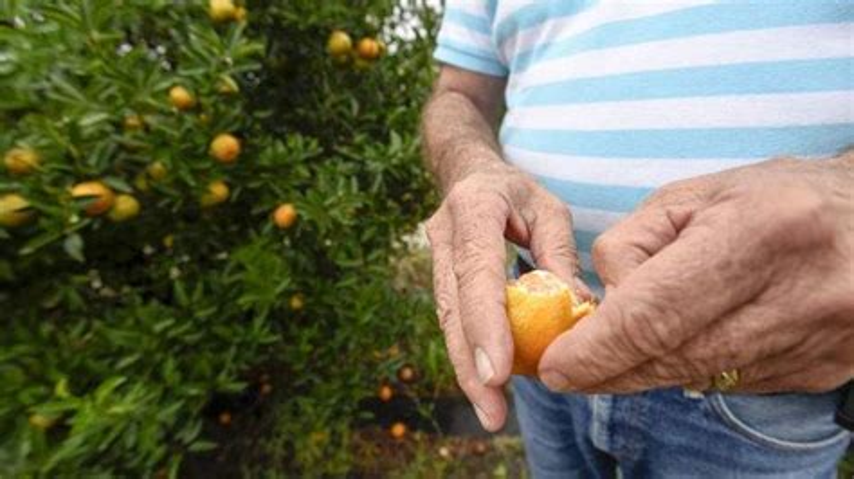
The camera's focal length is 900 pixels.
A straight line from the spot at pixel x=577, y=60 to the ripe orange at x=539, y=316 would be 0.24 metres long.
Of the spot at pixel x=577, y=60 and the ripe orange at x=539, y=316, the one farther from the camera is the spot at pixel x=577, y=60.
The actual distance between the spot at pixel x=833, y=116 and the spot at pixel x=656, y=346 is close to 0.21 metres.
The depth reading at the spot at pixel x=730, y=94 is 0.56 metres.
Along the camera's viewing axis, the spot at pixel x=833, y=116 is 0.53 metres out.
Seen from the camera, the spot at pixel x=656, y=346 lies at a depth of 0.43 metres.
